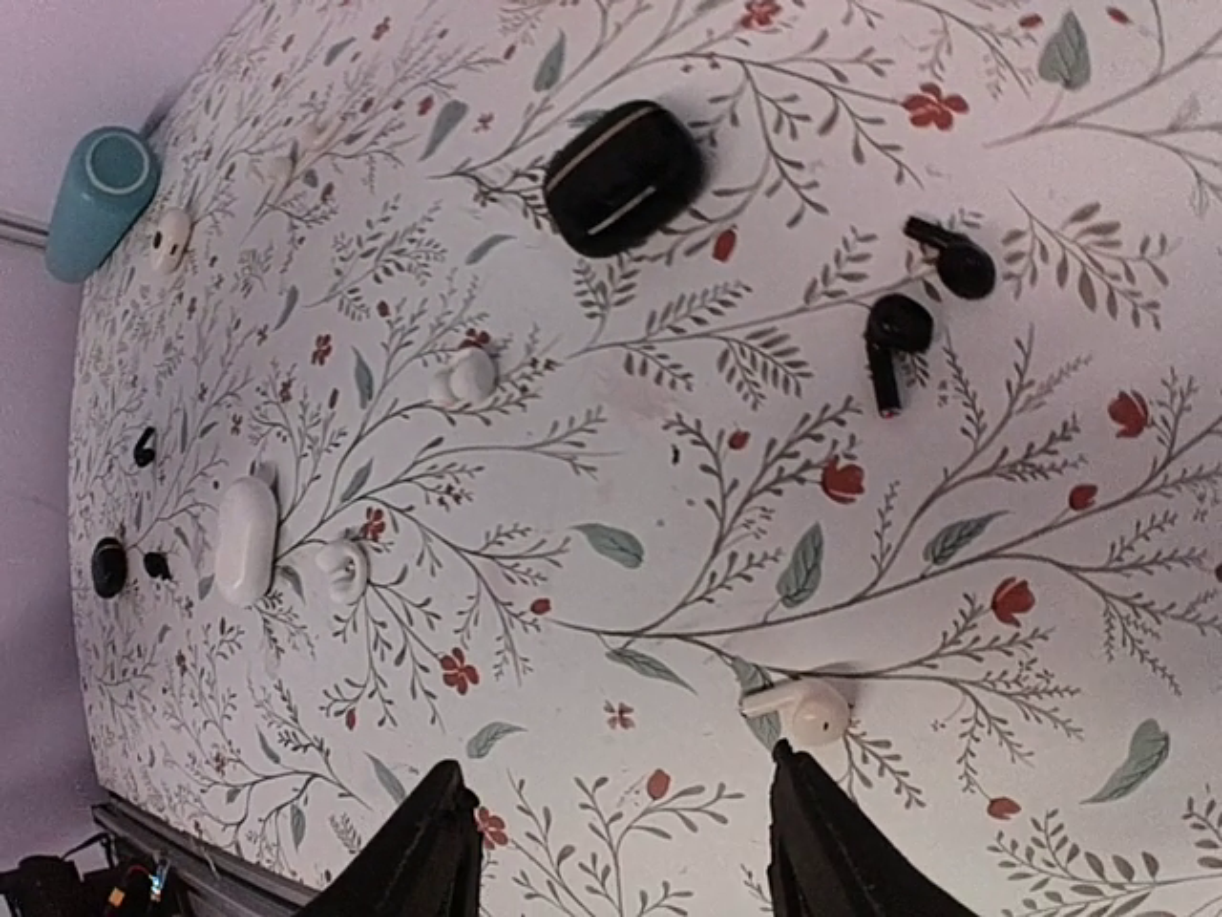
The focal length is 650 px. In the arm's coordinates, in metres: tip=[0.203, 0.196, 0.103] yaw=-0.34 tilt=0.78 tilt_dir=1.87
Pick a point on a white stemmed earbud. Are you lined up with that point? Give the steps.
White stemmed earbud: pixel (802, 711)
Going straight down, the gripper lands at: (779, 687)
Gap right in the picture ≈ 0.008 m
Gap up in the picture ≈ -0.005 m
Picture right, in the arm's axes = (cos(yaw), sin(yaw)) = (cos(-0.34), sin(-0.34)) = (0.943, -0.333)
Picture up, in the arm's axes = (-sin(yaw), cos(yaw)) = (0.333, 0.943)
Move = gap right * picture right + gap up * picture up = 0.008 * (0.943, -0.333) + (-0.005) * (0.333, 0.943) = (0.006, -0.007) m
Target = tip + move = (0.203, 0.196) + (0.006, -0.007) = (0.209, 0.189) m
Distance to move = sqrt(0.006^2 + (-0.007)^2) = 0.009 m
Lined up (within 0.02 m)? 0.009 < 0.02, so yes
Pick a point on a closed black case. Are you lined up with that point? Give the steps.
Closed black case: pixel (621, 176)
Going straight down, the gripper lands at: (779, 687)
Gap right in the picture ≈ -0.033 m
Gap up in the picture ≈ 0.150 m
Picture right, in the arm's axes = (cos(yaw), sin(yaw)) = (cos(-0.34), sin(-0.34)) = (0.943, -0.333)
Picture up, in the arm's axes = (-sin(yaw), cos(yaw)) = (0.333, 0.943)
Move = gap right * picture right + gap up * picture up = -0.033 * (0.943, -0.333) + 0.150 * (0.333, 0.943) = (0.019, 0.152) m
Target = tip + move = (0.203, 0.196) + (0.019, 0.152) = (0.222, 0.348) m
Distance to move = sqrt(0.019^2 + 0.152^2) = 0.153 m
Lined up (within 0.02 m)? 0.153 >= 0.02, so no
